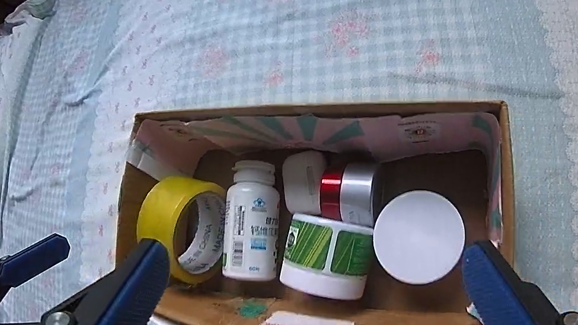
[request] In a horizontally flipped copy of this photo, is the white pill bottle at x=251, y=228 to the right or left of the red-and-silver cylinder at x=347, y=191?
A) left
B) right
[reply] B
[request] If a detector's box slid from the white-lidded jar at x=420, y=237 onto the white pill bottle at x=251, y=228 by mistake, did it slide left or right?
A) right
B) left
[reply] B
